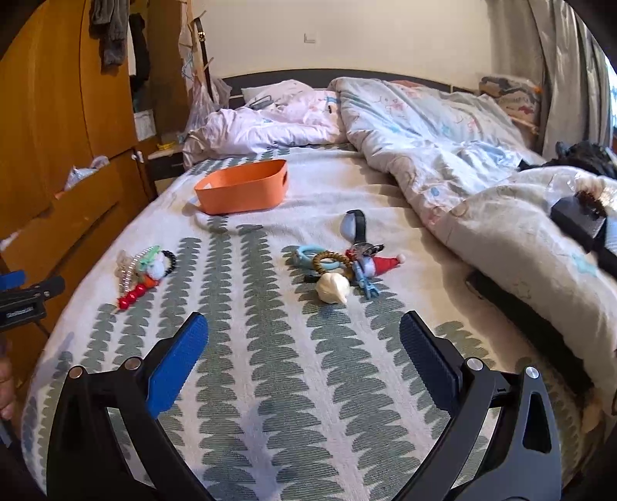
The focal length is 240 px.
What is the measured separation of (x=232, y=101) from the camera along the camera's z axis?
134.4cm

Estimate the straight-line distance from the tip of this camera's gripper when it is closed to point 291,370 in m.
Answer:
0.096

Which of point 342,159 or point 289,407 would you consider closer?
point 289,407

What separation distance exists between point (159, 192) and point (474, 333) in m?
1.853

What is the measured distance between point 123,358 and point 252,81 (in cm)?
170.4

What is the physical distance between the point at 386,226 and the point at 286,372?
29.1 centimetres

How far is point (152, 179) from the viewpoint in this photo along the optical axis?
1424 millimetres

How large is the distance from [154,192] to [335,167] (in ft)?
4.788

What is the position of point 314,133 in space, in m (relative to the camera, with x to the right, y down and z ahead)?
(0.038, -0.458, 0.886)

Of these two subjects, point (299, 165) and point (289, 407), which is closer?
point (289, 407)

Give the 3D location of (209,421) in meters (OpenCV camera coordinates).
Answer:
(-0.084, 0.155, 0.158)

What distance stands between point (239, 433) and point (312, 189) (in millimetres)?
494

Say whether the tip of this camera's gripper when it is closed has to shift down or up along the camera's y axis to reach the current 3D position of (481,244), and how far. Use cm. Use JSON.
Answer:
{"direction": "up", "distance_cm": 4.1}

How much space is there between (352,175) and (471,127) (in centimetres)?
90.7

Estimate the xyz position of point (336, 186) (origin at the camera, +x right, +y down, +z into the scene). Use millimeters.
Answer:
(76, -144, 551)

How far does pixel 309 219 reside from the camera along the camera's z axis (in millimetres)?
412

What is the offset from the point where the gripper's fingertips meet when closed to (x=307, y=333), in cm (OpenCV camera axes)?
(0.1, 4.8, 9.3)

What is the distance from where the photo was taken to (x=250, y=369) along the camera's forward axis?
0.644 feet

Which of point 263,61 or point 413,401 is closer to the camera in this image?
point 413,401

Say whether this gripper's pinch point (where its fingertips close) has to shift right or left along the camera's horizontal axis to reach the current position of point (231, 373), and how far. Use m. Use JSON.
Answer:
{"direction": "left", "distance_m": 0.070}

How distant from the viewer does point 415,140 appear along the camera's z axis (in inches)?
31.36

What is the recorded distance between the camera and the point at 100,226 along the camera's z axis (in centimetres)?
84.2

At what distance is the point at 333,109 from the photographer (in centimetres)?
96.8

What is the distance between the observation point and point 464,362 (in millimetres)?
62

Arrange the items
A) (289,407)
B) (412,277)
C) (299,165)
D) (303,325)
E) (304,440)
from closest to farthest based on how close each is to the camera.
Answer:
(304,440) → (289,407) → (303,325) → (412,277) → (299,165)

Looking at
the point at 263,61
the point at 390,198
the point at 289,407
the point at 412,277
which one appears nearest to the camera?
the point at 289,407

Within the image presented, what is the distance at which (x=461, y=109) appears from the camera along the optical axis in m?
0.943
